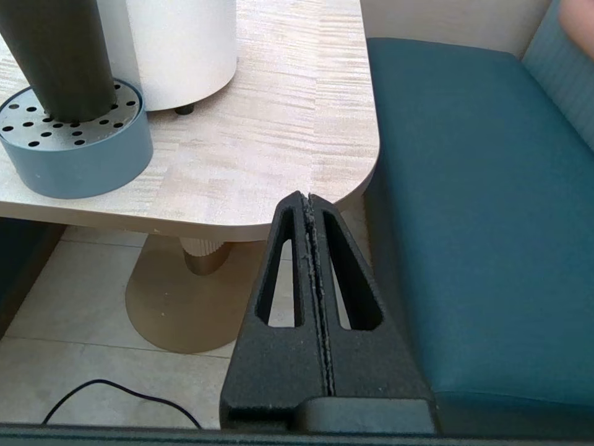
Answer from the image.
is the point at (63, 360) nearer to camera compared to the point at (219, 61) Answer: no
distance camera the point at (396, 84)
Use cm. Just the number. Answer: 114.7
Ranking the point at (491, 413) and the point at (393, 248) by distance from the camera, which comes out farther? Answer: point at (393, 248)
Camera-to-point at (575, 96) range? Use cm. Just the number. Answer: 115.8
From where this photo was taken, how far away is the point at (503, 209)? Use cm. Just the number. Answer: 81.0
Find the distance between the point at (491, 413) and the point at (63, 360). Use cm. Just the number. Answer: 92.4
